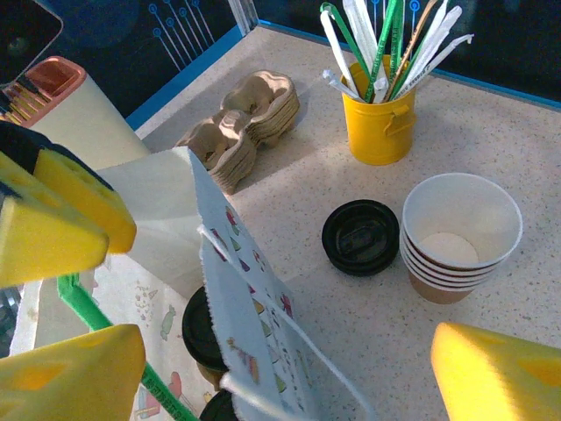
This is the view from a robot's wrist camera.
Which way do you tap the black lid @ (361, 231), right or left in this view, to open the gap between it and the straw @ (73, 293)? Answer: right
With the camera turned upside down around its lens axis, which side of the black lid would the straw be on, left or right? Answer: right
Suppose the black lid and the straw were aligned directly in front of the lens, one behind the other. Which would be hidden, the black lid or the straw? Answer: the black lid
